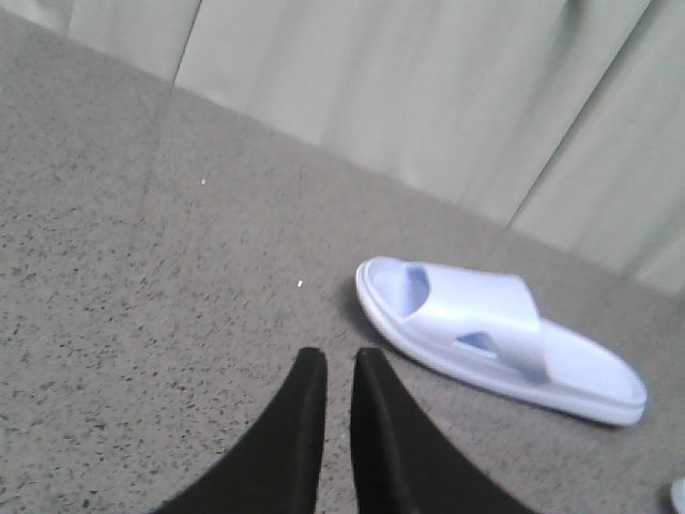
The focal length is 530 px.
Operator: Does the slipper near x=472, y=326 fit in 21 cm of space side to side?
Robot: Yes
